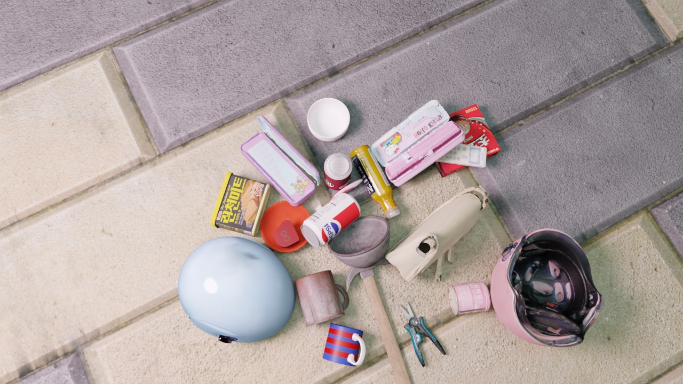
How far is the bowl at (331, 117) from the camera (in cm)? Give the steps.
Edge pixels: (328, 97), (328, 141)
True size ≈ 10.9 cm
Size in pixels = 141 - 97 = 44 px
Focal length ≈ 490 px
Distance = focal length * true size / size in pixels = 490 * 10.9 / 44 = 121.4 cm
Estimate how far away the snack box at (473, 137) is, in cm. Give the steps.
Edge pixels: (436, 165), (495, 139)
True size ≈ 16.2 cm
Size in pixels = sqrt((495 - 436)^2 + (165 - 139)^2) = 64 px
Distance = focal length * true size / size in pixels = 490 * 16.2 / 64 = 124.0 cm
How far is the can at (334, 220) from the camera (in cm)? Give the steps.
Edge pixels: (305, 239), (355, 199)
True size ≈ 14.6 cm
Size in pixels = sqrt((355 - 305)^2 + (239 - 199)^2) = 64 px
Distance = focal length * true size / size in pixels = 490 * 14.6 / 64 = 111.8 cm
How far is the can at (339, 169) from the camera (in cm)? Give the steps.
Edge pixels: (337, 152), (337, 191)
True size ≈ 9.0 cm
Size in pixels = 191 - 152 = 39 px
Distance = focal length * true size / size in pixels = 490 * 9.0 / 39 = 113.1 cm
